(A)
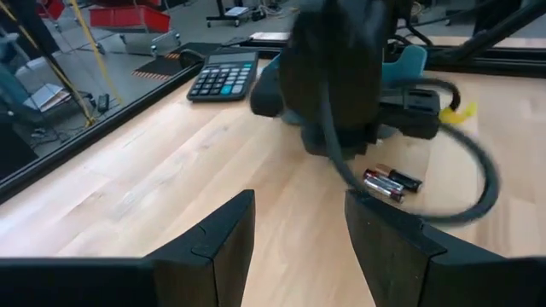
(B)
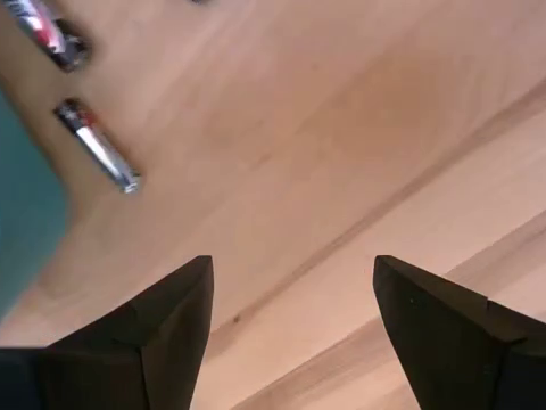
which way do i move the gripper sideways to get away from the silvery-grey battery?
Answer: Right
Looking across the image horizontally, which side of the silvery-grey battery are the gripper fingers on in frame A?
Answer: Left
